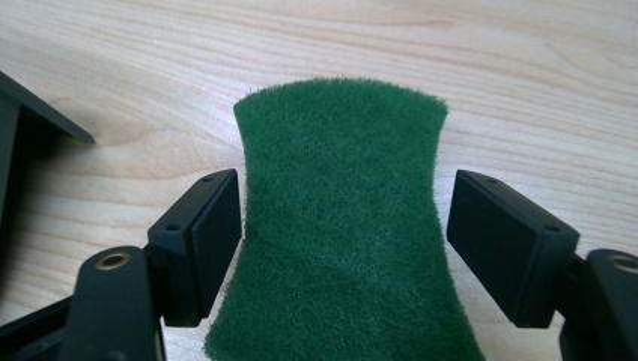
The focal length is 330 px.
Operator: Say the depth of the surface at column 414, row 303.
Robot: approximately 81 millimetres
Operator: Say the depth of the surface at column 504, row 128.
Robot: approximately 143 millimetres
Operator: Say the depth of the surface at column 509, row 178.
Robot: approximately 135 millimetres
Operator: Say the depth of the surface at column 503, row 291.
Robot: approximately 75 millimetres
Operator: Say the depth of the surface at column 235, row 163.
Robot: approximately 141 millimetres
